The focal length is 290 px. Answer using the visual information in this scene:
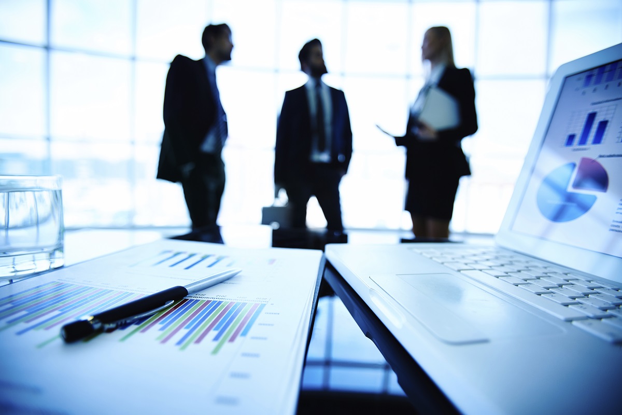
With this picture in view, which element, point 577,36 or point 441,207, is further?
point 577,36

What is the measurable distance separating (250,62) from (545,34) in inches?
136

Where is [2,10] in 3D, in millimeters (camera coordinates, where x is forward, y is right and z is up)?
(2971, -3141, 2002)

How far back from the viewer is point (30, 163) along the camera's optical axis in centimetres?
314

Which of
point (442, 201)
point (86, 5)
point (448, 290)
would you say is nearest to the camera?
point (448, 290)

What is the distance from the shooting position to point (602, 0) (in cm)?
333

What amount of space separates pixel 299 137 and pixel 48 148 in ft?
9.60

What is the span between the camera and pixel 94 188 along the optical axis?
143 inches

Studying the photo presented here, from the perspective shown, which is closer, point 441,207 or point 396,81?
point 441,207

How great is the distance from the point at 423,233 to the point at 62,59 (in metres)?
3.90

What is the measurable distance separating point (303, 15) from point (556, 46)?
2956mm

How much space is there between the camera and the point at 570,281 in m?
0.32

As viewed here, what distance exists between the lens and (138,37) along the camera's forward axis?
321cm

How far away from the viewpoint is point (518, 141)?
365 centimetres

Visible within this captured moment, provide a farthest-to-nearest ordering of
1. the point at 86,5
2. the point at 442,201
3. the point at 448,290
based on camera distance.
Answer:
the point at 86,5, the point at 442,201, the point at 448,290

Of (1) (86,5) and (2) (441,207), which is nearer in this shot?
(2) (441,207)

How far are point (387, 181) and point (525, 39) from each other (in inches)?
90.5

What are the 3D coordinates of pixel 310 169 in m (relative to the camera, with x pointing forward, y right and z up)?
(1.91, -0.01, 0.25)

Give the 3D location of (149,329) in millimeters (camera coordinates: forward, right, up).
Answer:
(213, -118, -89)

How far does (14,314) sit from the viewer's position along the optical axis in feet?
0.75

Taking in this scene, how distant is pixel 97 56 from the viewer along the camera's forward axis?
312 centimetres

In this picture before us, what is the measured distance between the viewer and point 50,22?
3.00 m

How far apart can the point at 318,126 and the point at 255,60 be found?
1.92 meters
